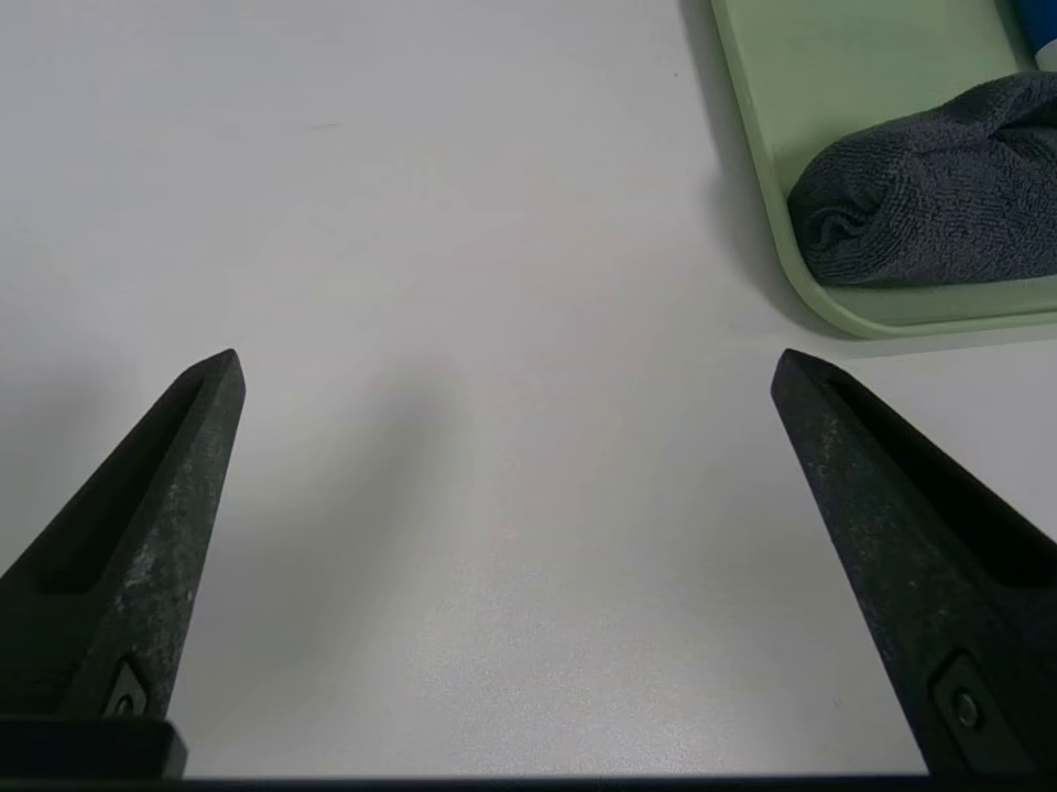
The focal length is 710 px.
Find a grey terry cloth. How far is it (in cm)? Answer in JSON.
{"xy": [992, 188], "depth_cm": 20.6}
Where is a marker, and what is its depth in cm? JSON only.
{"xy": [1055, 47], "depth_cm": 27.4}
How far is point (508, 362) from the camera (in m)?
0.23
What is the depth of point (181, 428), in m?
0.10
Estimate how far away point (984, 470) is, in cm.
23.9
